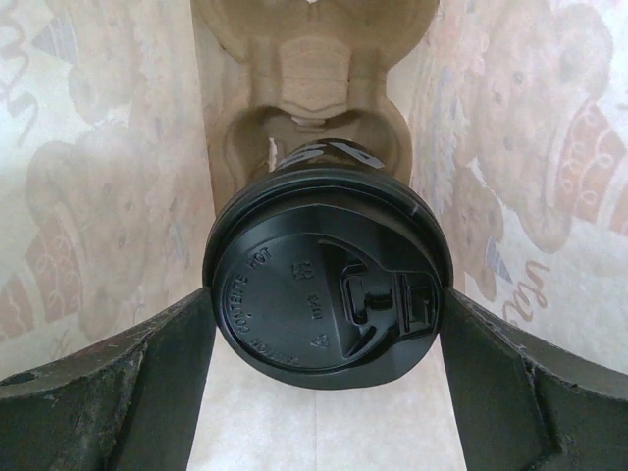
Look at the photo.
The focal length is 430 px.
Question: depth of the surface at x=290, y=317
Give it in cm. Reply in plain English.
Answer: In this image, the depth of the surface at x=290, y=317 is roughly 13.9 centimetres.

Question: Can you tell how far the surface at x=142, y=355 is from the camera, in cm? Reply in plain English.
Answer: Measured from the camera, the surface at x=142, y=355 is 9.2 centimetres away.

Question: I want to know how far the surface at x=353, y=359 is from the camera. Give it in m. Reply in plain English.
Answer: In camera coordinates, the surface at x=353, y=359 has a depth of 0.142 metres.

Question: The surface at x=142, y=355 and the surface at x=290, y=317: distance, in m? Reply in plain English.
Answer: The estimated distance from the surface at x=290, y=317 to the surface at x=142, y=355 is 0.056 metres.

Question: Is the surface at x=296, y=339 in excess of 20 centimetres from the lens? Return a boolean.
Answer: False

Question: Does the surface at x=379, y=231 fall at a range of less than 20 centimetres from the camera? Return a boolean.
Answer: True

